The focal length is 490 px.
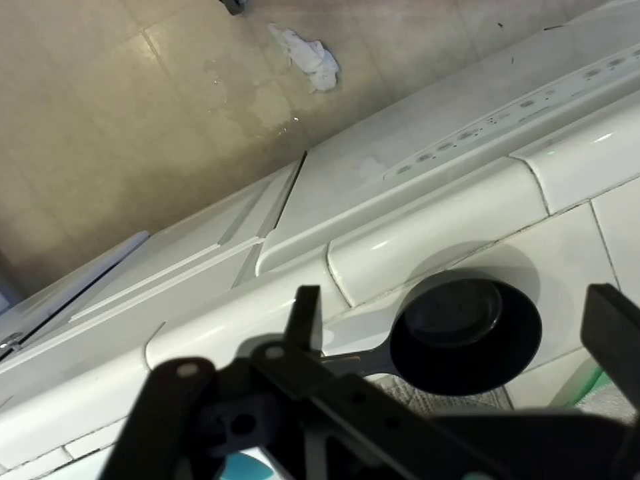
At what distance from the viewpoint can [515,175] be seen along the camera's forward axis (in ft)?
1.109

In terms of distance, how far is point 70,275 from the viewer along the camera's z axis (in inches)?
51.77

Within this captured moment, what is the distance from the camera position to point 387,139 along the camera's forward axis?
0.748m

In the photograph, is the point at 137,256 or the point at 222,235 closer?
the point at 222,235

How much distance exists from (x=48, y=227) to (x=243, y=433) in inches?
57.40

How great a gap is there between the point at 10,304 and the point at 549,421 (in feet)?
5.102

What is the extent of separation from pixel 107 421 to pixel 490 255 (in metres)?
0.332

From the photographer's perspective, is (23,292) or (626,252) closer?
(626,252)

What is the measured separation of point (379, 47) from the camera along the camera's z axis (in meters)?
1.191

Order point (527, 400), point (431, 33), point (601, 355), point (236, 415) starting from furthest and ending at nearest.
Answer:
point (431, 33), point (527, 400), point (601, 355), point (236, 415)

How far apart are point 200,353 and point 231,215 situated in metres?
0.534

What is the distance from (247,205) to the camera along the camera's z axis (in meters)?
0.910

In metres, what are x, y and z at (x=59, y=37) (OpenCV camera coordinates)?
(-0.616, -0.483, 1.233)

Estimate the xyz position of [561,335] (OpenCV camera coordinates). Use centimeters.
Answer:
(19.3, 7.7, 37.5)

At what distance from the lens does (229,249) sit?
622mm

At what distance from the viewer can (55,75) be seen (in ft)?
4.135

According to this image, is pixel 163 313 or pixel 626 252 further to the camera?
pixel 163 313

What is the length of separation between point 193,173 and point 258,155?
180 millimetres

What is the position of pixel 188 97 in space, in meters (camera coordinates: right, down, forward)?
(-0.327, -0.357, 1.264)

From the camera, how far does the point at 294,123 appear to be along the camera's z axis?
4.164ft

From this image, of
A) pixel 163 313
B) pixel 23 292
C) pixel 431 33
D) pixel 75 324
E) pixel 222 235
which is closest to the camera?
pixel 163 313

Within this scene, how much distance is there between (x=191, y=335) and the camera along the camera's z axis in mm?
392
